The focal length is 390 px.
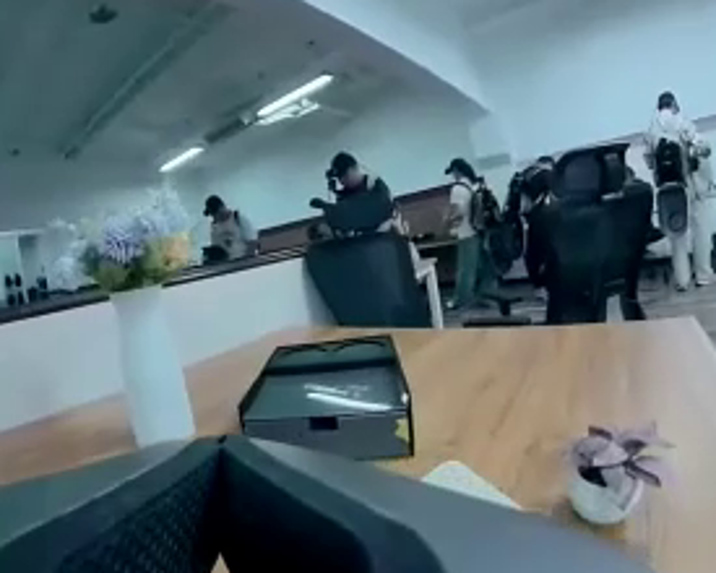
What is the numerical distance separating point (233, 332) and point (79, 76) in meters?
4.154

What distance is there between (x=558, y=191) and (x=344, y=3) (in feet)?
5.165

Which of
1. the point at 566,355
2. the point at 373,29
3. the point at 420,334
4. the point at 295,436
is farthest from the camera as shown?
the point at 373,29

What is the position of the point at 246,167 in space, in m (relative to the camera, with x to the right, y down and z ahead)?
(-1.596, -1.764, 5.505)

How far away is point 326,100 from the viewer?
5088mm

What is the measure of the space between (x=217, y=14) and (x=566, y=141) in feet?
12.641

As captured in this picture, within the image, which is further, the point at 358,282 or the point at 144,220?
the point at 358,282

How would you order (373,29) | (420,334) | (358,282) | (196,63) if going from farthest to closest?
(196,63) → (373,29) → (358,282) → (420,334)

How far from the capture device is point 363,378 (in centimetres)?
55.8

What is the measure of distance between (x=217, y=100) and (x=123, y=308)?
17.419 ft

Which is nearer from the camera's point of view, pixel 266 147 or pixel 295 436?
pixel 295 436

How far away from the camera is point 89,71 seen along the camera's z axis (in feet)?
10.355

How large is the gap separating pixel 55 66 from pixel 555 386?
4592 millimetres

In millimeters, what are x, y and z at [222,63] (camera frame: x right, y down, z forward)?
(-1433, -2591, 3933)

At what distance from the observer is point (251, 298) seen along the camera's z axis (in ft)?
3.491

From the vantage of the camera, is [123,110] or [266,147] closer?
[123,110]

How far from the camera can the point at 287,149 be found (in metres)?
5.597

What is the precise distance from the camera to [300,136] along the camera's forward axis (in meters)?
5.439

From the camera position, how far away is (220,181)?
5.492 metres

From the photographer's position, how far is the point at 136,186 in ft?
16.901

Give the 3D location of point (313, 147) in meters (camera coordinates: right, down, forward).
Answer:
(-0.562, -1.976, 5.420)

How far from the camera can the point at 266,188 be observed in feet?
18.521

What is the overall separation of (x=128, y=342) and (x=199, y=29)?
385.5cm
